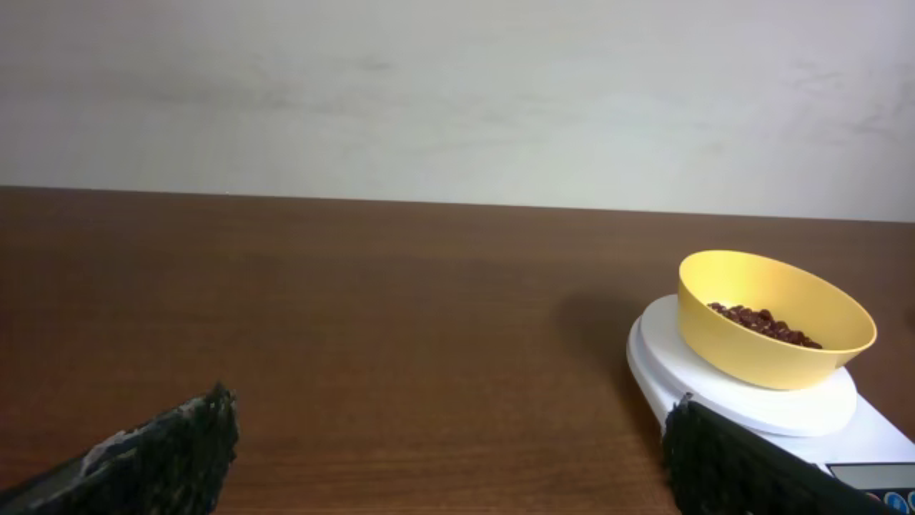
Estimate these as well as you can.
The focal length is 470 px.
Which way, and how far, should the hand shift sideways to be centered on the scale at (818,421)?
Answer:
right: 22.6 cm
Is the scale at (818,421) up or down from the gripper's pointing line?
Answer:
down
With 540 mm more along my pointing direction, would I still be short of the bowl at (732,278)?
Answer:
no
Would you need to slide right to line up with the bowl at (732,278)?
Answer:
yes
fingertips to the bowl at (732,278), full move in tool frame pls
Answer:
right: 21.9 cm / down: 10.4 cm / forward: 25.4 cm
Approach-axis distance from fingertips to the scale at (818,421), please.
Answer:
about 14.3 cm
